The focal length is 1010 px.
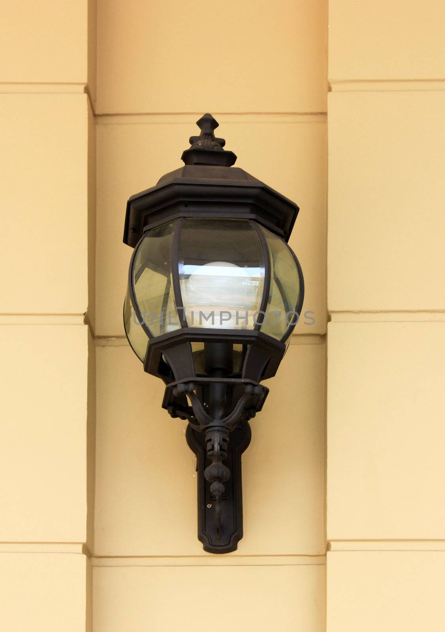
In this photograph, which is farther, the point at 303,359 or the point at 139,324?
the point at 303,359

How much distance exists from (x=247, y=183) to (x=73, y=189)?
71 cm

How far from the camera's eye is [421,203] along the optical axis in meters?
3.02

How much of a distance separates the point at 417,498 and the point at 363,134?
111 centimetres

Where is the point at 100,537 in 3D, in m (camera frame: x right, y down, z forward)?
(-0.34, 0.63, 2.84)

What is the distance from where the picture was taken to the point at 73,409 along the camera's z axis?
282 centimetres

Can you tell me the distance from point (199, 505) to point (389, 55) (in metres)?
1.50

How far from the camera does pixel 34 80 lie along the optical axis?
308cm

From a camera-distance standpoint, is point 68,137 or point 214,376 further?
point 68,137

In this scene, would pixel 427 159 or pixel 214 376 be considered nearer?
pixel 214 376

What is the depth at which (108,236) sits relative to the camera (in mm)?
3109

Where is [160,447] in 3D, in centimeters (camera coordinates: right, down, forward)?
(-18, 38, 291)

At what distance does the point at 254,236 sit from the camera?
248cm

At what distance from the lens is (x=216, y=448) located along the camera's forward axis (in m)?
2.41

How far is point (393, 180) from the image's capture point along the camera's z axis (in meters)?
3.05

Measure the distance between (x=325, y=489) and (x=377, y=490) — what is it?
0.14 metres

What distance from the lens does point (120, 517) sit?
2855 mm

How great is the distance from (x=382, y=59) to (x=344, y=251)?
634 mm

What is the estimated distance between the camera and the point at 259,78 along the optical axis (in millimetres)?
3242

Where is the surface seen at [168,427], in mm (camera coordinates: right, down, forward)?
(-157, 325, 2936)

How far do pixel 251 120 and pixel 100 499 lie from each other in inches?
50.1
